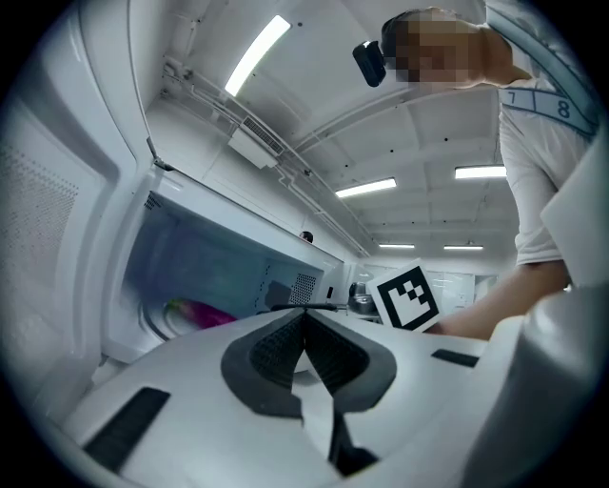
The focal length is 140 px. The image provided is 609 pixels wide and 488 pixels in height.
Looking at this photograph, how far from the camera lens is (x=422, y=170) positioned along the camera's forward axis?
2.31 meters

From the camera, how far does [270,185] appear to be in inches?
126.68

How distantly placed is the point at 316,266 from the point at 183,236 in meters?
0.36

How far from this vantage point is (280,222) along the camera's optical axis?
3.43 meters

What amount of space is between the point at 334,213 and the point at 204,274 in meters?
4.27

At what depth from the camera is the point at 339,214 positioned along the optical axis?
14.732 ft

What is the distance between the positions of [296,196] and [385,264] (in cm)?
422.4

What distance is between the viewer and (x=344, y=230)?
4.31 metres

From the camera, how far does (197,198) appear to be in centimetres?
13.9

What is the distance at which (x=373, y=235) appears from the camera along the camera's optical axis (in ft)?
18.54

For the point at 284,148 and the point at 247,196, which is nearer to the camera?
the point at 284,148

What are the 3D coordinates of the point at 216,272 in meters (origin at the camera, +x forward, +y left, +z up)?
(0.385, 0.261, -0.089)

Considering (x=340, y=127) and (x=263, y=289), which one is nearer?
(x=263, y=289)

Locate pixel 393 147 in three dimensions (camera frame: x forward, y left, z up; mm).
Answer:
(2170, -1693, 1809)

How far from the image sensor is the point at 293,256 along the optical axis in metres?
0.22

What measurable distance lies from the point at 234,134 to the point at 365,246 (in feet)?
18.80
